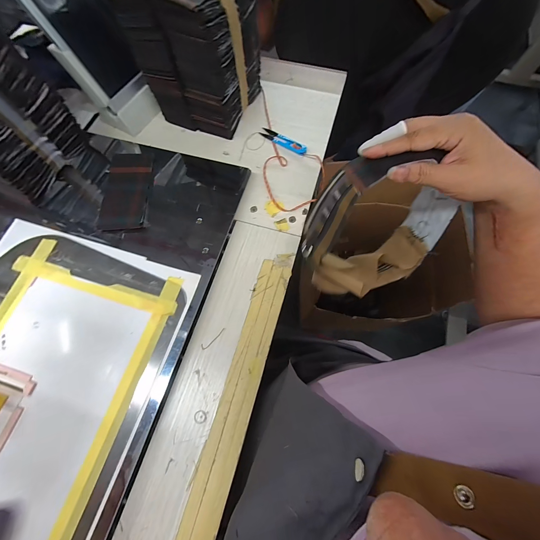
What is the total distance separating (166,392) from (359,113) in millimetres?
802

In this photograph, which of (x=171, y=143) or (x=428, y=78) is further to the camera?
(x=428, y=78)

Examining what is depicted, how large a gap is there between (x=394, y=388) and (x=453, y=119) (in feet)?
0.852

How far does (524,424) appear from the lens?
156 mm

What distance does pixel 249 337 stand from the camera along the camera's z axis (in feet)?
1.153

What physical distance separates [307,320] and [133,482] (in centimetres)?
92.3

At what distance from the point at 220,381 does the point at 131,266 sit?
21.0cm

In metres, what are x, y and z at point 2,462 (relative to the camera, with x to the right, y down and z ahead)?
(-0.311, 0.224, 0.287)

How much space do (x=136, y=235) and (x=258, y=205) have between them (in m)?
0.200

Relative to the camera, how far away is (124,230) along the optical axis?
386mm

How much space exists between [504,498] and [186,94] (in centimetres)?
56.6

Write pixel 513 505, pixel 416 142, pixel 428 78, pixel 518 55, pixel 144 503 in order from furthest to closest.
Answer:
pixel 518 55
pixel 428 78
pixel 144 503
pixel 416 142
pixel 513 505

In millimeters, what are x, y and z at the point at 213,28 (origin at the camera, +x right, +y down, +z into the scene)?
(-74, -321, 327)

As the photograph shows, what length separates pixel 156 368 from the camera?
0.319 m

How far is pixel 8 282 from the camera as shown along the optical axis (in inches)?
13.91

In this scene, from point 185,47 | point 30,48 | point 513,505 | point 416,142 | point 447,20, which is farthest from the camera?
point 447,20

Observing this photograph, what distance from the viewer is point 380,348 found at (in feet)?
3.189

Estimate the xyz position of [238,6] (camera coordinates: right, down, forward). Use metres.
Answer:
(-0.045, -0.374, 0.350)

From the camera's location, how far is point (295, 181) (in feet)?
1.465

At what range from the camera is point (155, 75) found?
0.400m

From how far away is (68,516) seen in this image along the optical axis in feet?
0.869

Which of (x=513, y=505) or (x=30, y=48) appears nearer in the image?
(x=513, y=505)

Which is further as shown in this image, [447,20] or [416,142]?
[447,20]
